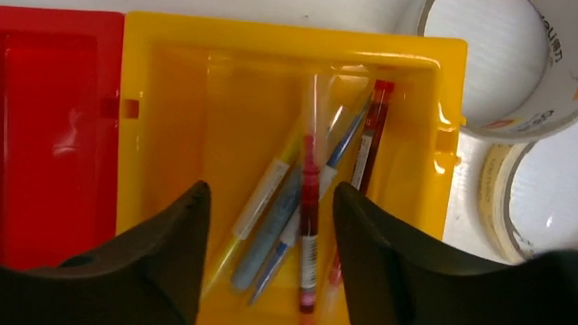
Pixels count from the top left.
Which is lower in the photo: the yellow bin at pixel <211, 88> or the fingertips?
the fingertips
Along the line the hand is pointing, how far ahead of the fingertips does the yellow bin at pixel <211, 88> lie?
73 mm
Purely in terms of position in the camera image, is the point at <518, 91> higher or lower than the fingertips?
higher
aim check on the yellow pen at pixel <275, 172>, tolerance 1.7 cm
nope
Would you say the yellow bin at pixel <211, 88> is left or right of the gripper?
left
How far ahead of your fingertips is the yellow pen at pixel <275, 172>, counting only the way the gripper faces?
37 mm
